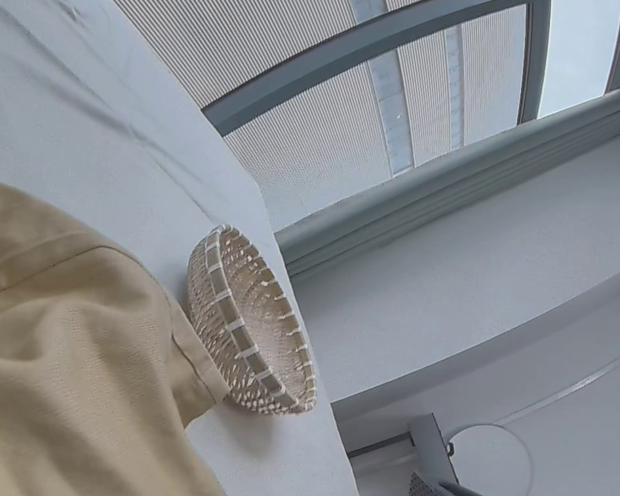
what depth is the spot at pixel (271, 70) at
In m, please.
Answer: 1.294 m
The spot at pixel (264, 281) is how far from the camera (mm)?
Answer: 572 mm
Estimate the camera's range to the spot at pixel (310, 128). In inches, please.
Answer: 57.4 in
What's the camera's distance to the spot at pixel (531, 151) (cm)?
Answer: 183.5 cm
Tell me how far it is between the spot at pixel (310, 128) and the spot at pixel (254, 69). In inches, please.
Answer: 13.1 in
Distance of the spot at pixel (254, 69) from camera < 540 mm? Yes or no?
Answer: no
